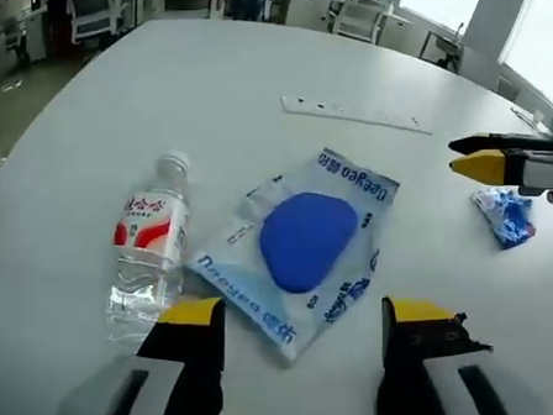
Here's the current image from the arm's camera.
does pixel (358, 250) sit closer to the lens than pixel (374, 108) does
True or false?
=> true
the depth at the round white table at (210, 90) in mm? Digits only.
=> 381
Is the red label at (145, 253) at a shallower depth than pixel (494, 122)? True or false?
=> true
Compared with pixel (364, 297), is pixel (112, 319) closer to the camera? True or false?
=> true
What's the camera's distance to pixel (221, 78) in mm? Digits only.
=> 412
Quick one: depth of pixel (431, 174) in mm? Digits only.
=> 333
